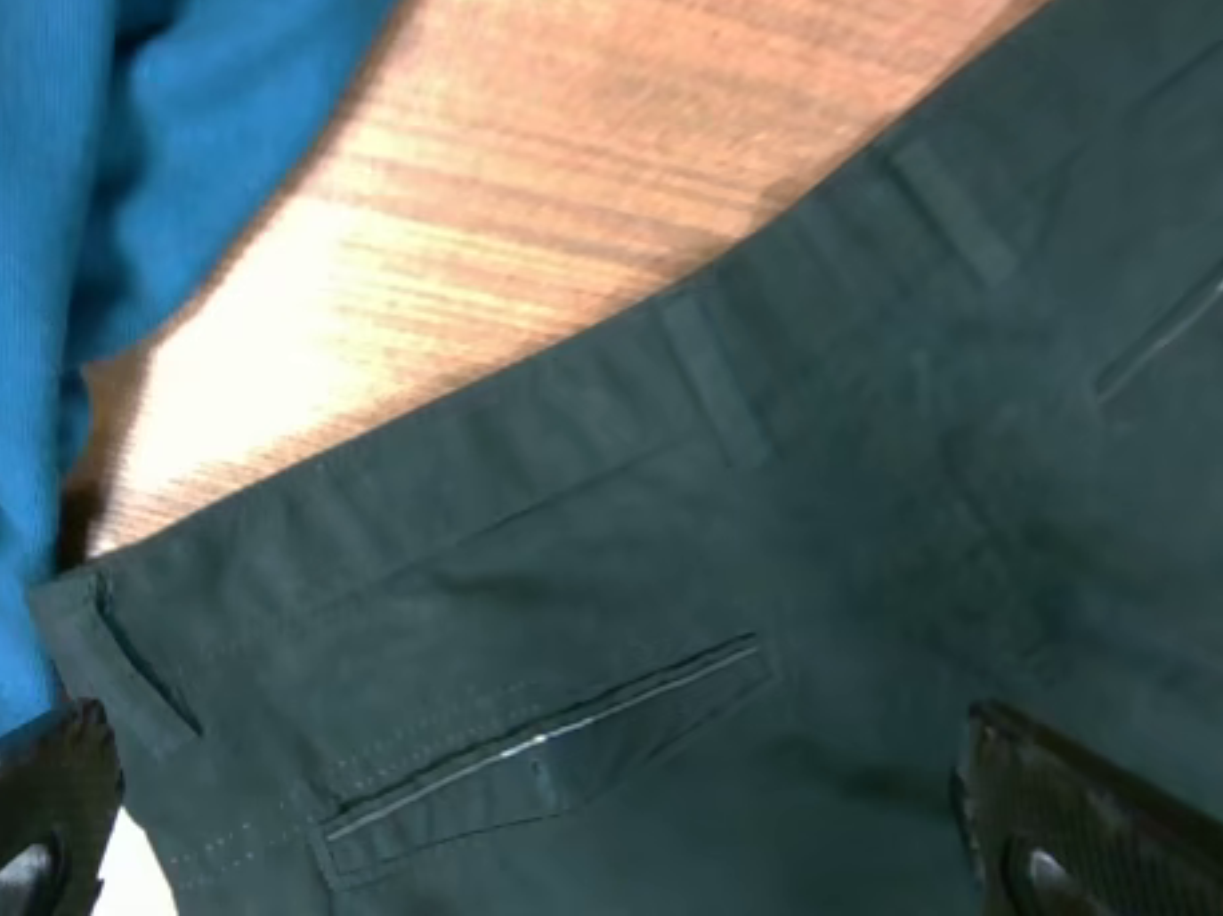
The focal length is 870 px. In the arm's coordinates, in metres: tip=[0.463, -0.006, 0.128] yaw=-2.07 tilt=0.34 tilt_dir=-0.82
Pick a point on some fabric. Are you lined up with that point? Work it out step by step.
Fabric: pixel (556, 663)
Where the gripper would land: (483, 494)
Offset right in the image ≈ 0.020 m
Offset up in the image ≈ -0.047 m
Image right, in the arm's axes = (cos(yaw), sin(yaw)) = (cos(-2.07), sin(-2.07)) = (-0.479, -0.878)
Image up, in the arm's axes = (-sin(yaw), cos(yaw)) = (0.878, -0.479)
Move = offset right × image right + offset up × image up = 0.020 × (-0.479, -0.878) + (-0.047) × (0.878, -0.479) = (-0.051, 0.005) m
Target = tip + move = (0.463, -0.006) + (-0.051, 0.005) = (0.412, -0.001) m
Distance to move = √((-0.051)² + 0.005²) = 0.051 m
Lined up (within 0.02 m)? 0.051 ≥ 0.02, so no
